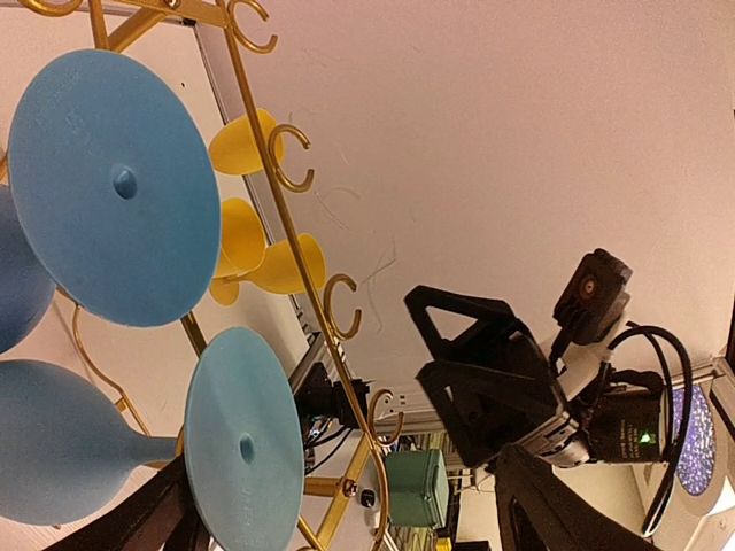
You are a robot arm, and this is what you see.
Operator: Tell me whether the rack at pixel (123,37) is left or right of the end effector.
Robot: left
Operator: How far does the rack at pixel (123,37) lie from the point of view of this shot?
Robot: roughly 135 mm
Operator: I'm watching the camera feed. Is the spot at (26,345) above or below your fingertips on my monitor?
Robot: above
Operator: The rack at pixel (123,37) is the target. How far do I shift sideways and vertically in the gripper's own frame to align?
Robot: 106 mm to the left; 125 mm up
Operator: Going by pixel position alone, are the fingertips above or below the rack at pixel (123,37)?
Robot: below
